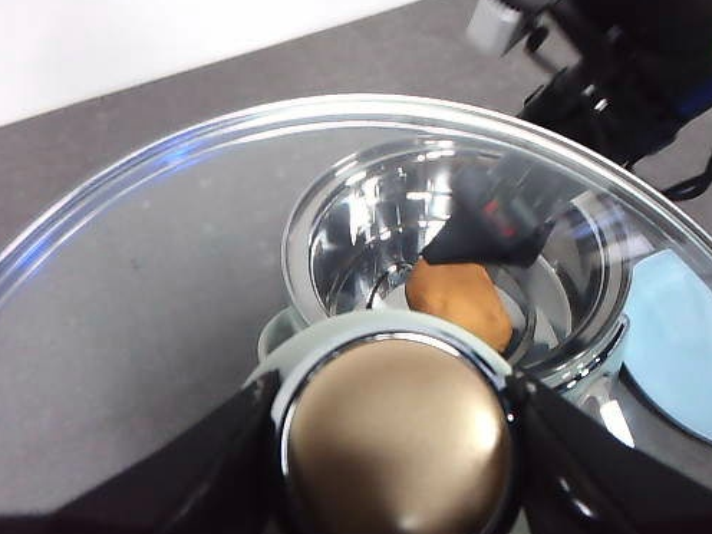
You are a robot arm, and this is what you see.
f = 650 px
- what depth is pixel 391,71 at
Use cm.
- Approximately 81.6 cm.
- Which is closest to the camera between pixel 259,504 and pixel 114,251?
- Going with pixel 259,504.
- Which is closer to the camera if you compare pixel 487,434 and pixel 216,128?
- Pixel 487,434 is nearer the lens.
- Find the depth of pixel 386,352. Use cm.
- Close to 10.9 cm.
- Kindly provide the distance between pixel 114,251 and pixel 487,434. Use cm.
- About 61.0 cm, straight-line.
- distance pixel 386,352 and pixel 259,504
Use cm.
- I'd say 3.3 cm.
